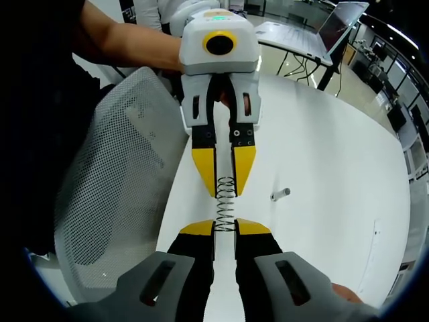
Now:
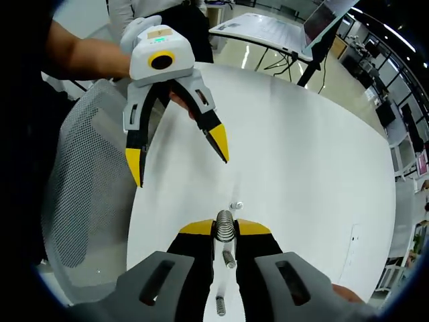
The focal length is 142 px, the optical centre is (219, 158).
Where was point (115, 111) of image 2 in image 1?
[156, 102]
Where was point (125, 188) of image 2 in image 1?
[157, 186]
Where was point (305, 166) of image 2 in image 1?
[333, 161]
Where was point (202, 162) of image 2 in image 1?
hidden
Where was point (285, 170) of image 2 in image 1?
[317, 165]
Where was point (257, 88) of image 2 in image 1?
[284, 92]
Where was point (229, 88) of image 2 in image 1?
[260, 91]
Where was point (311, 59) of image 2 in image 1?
[331, 63]
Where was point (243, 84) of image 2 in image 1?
[271, 88]
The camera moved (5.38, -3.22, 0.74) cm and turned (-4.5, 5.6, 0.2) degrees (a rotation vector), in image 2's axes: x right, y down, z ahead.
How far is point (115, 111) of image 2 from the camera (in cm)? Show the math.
Match in image 1: (156, 102)
Lens distortion: too large to triangulate
Depth: about 19.7 cm
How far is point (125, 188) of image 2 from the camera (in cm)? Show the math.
Match in image 1: (157, 186)
Lens distortion: too large to triangulate
Depth: about 26.4 cm
